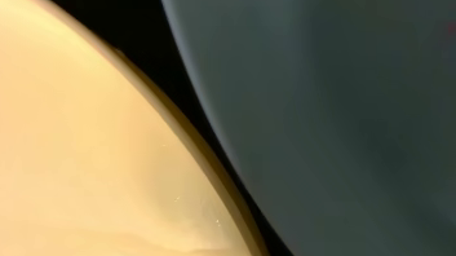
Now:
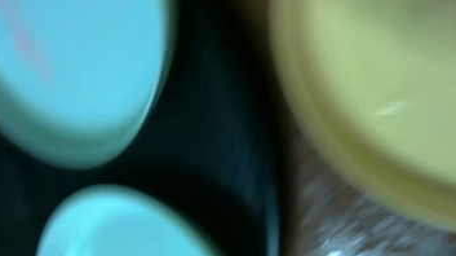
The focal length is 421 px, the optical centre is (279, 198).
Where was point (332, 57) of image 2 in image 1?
out of view
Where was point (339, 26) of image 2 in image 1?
out of view
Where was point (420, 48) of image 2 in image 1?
out of view
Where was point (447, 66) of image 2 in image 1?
out of view
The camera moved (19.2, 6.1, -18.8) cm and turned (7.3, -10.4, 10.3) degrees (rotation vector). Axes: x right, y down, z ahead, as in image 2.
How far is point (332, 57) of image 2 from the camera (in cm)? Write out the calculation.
Same point in image 1: out of view, so can't triangulate
Estimated depth ≈ 18.5 cm
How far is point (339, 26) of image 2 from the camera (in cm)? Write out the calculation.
Same point in image 1: out of view, so can't triangulate
Estimated depth ≈ 18.1 cm
